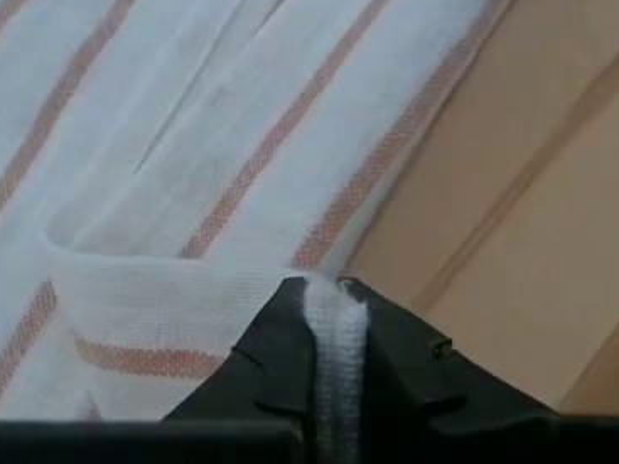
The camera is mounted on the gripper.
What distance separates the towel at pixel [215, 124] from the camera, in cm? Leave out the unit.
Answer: 17.3
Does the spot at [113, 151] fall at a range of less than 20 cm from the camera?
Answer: Yes.
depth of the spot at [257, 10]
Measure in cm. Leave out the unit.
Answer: 18.2
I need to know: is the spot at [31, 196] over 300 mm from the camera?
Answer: No.
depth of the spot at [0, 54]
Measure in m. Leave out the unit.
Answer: 0.175
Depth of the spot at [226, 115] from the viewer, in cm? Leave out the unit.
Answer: 17.4
